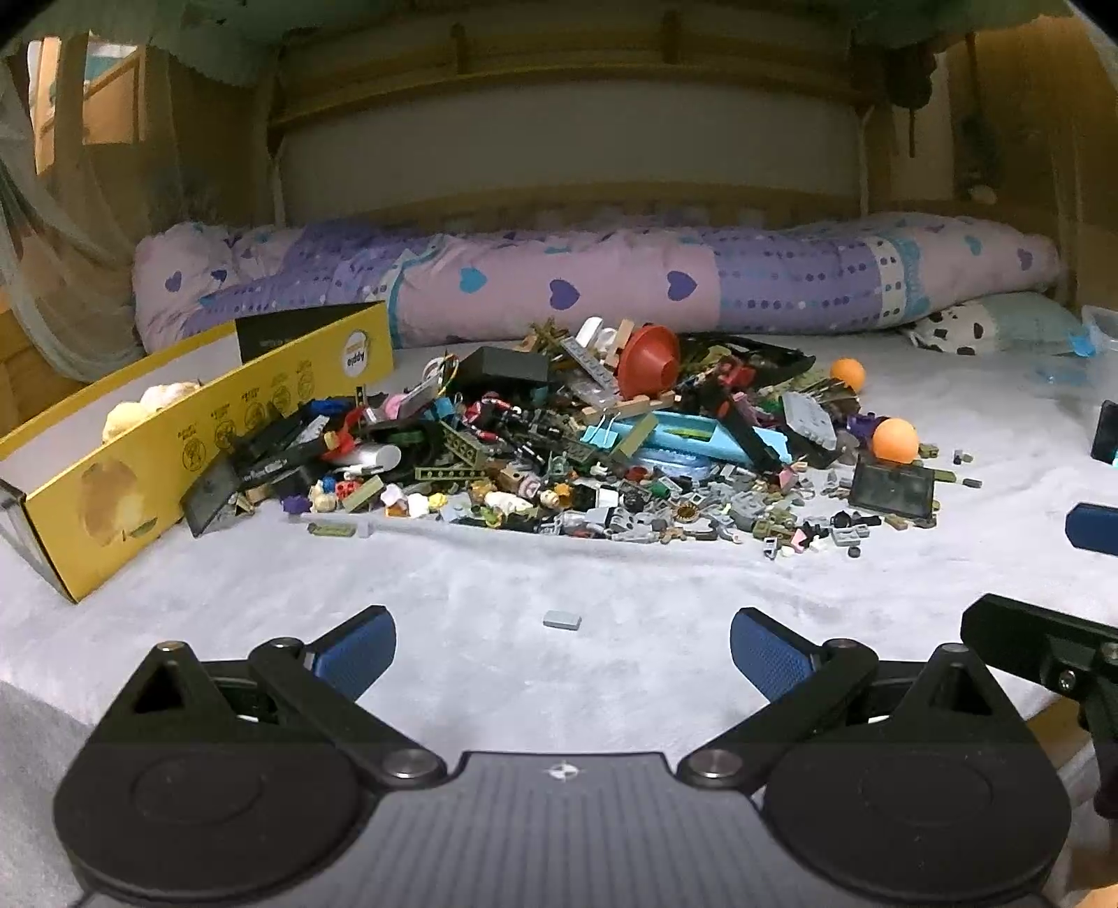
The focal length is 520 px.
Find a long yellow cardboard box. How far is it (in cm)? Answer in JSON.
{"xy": [175, 448], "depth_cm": 34.4}
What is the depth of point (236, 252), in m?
1.01
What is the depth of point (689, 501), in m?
0.33
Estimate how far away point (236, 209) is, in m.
1.11
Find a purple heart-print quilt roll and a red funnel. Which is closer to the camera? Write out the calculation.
Purple heart-print quilt roll: at (594, 280), depth ≈ 69.0 cm
Red funnel: at (647, 360), depth ≈ 40.1 cm
Comparison: 40.1 < 69.0
Closer: red funnel
